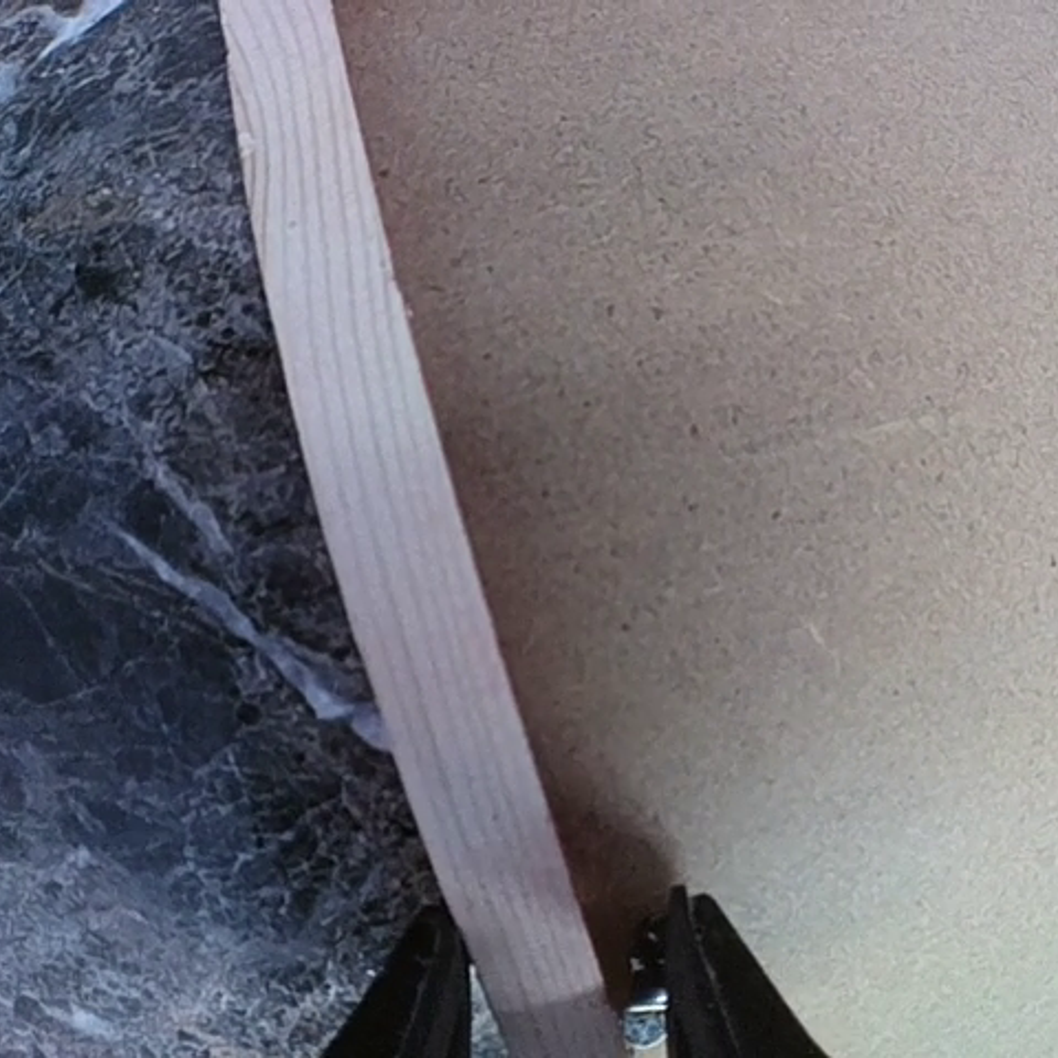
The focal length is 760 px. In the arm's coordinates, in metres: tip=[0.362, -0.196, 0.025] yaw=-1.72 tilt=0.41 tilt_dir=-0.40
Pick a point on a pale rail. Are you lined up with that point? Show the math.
Pale rail: pixel (382, 508)
Going straight down, the gripper lands at: (567, 932)
Gap right in the picture: about -0.021 m
Gap up in the picture: about 0.058 m
Picture right, in the arm's axes = (cos(yaw), sin(yaw)) = (cos(-1.72), sin(-1.72)) = (-0.149, -0.989)
Picture up, in the arm's axes = (-sin(yaw), cos(yaw)) = (0.989, -0.149)
Move = gap right * picture right + gap up * picture up = -0.021 * (-0.149, -0.989) + 0.058 * (0.989, -0.149) = (0.060, 0.012) m
Target = tip + move = (0.362, -0.196) + (0.060, 0.012) = (0.422, -0.184) m
Length of the move = sqrt(0.060^2 + 0.012^2) = 0.061 m
Lined up (within 0.02 m)? 0.061 >= 0.02, so no
